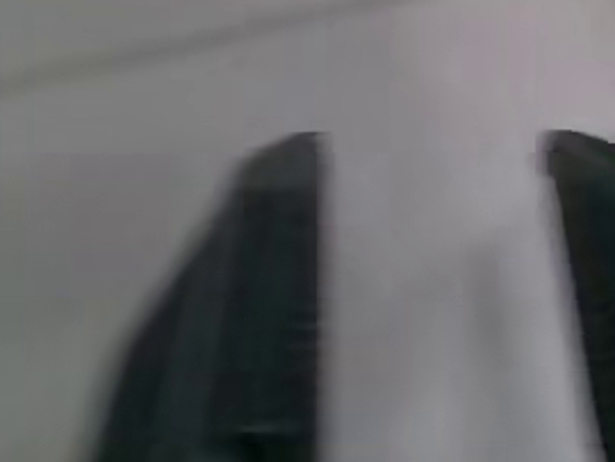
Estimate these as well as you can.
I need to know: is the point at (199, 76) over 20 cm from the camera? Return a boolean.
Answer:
False
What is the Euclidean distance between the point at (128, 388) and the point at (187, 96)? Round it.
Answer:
Close to 6 cm.
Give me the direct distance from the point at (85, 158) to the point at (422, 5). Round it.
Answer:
approx 7 cm
